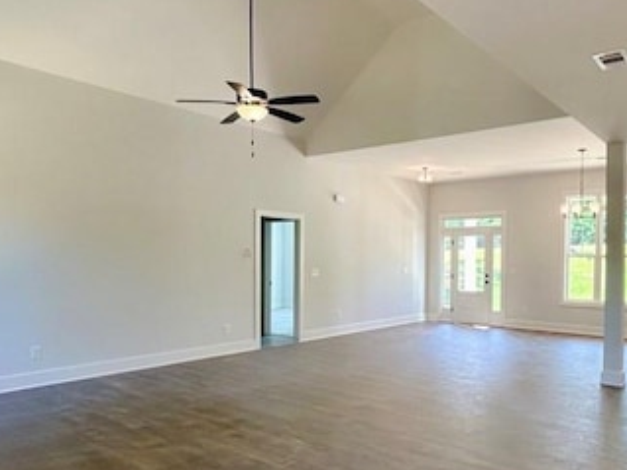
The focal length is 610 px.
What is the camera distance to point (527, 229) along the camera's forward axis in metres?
10.2

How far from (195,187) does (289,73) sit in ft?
5.93

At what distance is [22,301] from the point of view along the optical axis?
246 inches

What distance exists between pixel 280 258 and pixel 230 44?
5621 mm

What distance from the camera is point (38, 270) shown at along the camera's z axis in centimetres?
636

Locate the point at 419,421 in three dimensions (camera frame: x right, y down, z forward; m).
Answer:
(0.88, 1.53, 4.81)

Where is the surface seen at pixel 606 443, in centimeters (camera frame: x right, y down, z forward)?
(214, 152, 412)

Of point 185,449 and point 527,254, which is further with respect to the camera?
point 527,254

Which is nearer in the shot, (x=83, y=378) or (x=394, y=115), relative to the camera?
(x=83, y=378)

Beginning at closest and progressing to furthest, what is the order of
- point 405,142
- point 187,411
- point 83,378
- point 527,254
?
point 187,411 < point 83,378 < point 405,142 < point 527,254

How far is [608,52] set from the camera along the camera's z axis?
3.61m

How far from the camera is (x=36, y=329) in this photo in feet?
20.8

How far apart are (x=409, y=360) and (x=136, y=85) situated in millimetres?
4443

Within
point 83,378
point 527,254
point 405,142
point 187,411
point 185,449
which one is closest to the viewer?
point 185,449

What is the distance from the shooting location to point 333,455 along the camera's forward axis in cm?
414

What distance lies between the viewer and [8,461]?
4276 mm

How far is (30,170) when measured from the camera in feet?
20.9

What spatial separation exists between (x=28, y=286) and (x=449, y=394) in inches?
166

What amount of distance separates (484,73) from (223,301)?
4265 millimetres

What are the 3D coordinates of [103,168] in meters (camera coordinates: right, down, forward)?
(-2.19, -0.69, 6.90)

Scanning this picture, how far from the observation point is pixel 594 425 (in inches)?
178

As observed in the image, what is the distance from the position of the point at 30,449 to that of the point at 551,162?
24.9 feet

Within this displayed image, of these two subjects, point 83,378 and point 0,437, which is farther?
point 83,378
